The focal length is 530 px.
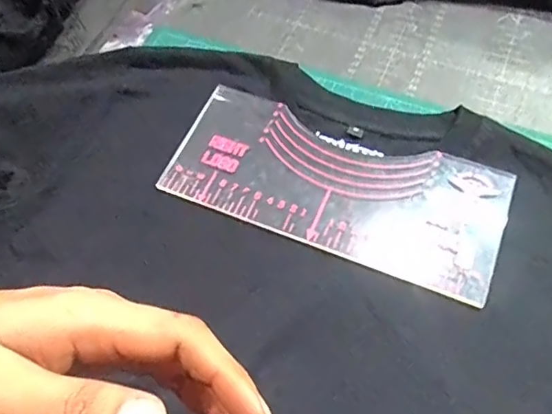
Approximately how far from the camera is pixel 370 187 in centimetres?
41.3

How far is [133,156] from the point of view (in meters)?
0.434

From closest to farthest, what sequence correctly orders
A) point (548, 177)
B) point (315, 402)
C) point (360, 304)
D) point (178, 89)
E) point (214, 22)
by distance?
1. point (315, 402)
2. point (360, 304)
3. point (548, 177)
4. point (178, 89)
5. point (214, 22)

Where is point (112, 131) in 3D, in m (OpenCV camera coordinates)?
(-0.139, -0.064, 0.446)

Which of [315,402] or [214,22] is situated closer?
[315,402]

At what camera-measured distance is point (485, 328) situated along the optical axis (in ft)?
1.165

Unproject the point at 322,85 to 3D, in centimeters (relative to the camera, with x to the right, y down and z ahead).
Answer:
(4.1, -10.9, 47.5)

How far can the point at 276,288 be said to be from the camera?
372 mm

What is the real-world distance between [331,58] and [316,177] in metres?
0.140

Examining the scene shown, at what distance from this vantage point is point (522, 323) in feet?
1.163

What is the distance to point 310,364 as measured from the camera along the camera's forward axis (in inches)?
13.51

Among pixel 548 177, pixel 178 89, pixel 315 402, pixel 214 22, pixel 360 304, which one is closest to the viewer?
pixel 315 402

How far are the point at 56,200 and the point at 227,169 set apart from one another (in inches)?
5.66

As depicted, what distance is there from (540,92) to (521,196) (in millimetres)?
128

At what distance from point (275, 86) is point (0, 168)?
23.8cm

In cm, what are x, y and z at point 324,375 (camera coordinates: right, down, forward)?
(3.1, 10.9, 33.9)

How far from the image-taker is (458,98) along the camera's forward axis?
0.470 metres

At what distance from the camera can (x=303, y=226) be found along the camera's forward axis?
395 mm

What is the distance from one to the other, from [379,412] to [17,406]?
222 mm

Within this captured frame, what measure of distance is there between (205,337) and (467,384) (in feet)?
0.695

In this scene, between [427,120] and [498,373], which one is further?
[427,120]

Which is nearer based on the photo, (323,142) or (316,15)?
(323,142)

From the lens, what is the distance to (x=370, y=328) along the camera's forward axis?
360 millimetres
